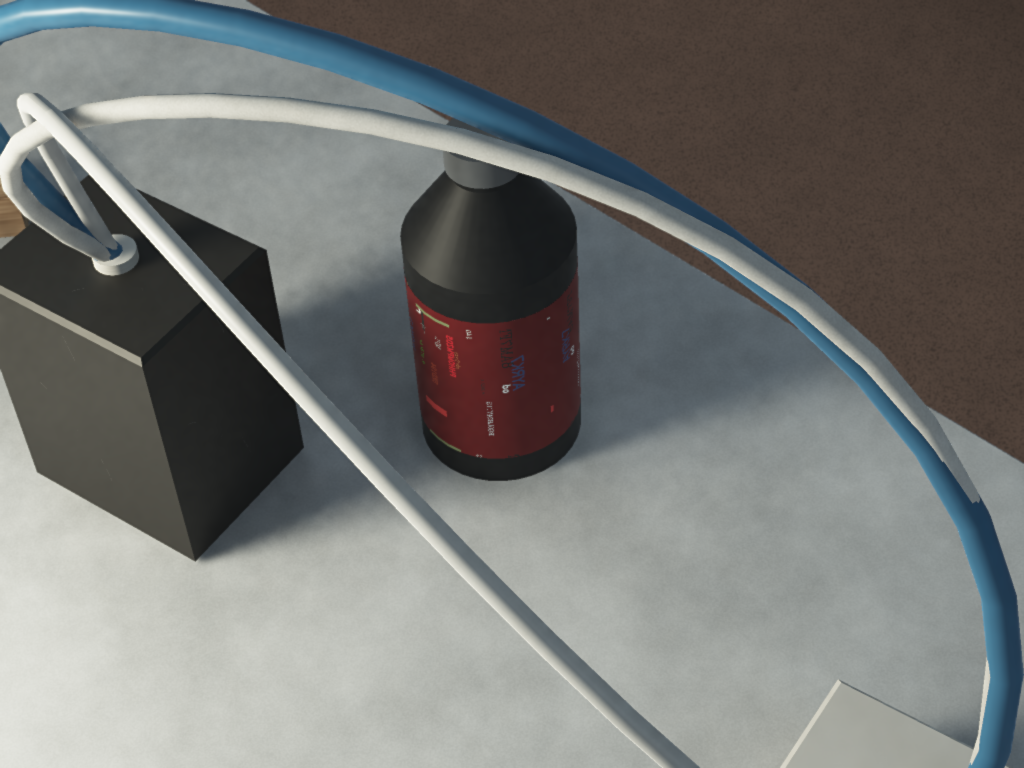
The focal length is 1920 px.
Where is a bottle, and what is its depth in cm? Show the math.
Location: (494, 318)
Opposite edges: (410, 317), (578, 312)
Size in pixels = sqrt((578 - 410)^2 + (317 - 312)^2) = 168 px
True size ≈ 6.7 cm
Distance = focal length * true size / size in pixels = 1920 * 6.7 / 168 = 76.6 cm
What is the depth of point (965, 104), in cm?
189.8
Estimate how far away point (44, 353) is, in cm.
73.6
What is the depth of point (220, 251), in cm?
73.1
